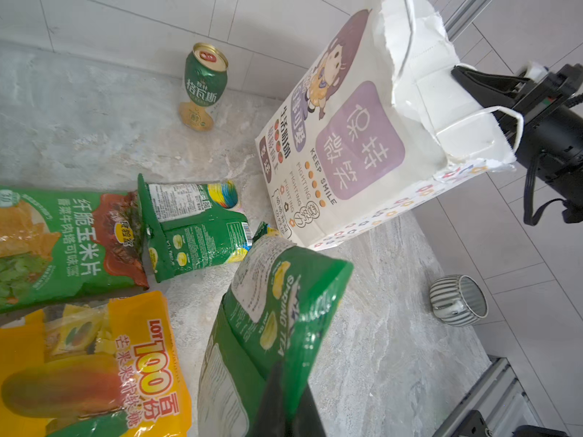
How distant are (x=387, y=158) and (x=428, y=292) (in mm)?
439

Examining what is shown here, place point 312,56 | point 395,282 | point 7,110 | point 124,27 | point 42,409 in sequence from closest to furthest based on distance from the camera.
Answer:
point 42,409, point 7,110, point 124,27, point 395,282, point 312,56

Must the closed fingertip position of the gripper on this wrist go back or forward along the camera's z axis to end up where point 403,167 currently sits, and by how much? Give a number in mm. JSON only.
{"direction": "forward", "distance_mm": 162}

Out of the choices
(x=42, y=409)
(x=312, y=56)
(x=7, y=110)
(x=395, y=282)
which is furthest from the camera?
(x=312, y=56)

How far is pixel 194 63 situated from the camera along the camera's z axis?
1.189 feet

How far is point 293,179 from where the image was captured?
37.7 centimetres

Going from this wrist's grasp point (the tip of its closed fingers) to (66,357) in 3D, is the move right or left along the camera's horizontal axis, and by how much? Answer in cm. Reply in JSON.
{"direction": "left", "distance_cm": 18.4}

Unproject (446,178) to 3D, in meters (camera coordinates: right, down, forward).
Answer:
(0.157, -0.037, 0.257)

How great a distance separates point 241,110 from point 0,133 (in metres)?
0.369

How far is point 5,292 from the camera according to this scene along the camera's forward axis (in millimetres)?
204

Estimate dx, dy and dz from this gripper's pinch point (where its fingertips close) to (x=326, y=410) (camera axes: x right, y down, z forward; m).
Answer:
(0.054, 0.199, 0.245)

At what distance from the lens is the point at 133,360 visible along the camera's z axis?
210 mm

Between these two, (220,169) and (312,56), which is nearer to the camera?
(220,169)

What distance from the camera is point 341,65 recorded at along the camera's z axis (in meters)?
0.301

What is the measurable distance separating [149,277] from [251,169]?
25.4 cm

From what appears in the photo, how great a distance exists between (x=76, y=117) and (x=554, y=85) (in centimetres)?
58.9

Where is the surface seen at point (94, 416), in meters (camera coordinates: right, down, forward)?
(-0.161, 0.151, 0.184)

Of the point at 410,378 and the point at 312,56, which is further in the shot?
the point at 312,56

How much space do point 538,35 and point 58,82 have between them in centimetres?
88.6

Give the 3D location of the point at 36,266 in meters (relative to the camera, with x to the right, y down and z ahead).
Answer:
(-0.251, 0.044, 0.228)

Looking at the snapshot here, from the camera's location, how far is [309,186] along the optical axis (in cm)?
35.1

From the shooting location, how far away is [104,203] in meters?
0.288

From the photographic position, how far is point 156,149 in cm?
39.2

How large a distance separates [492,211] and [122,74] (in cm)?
83.4

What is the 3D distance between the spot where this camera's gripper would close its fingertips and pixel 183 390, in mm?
193

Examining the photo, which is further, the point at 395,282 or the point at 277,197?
the point at 395,282

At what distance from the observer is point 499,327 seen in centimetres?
61.5
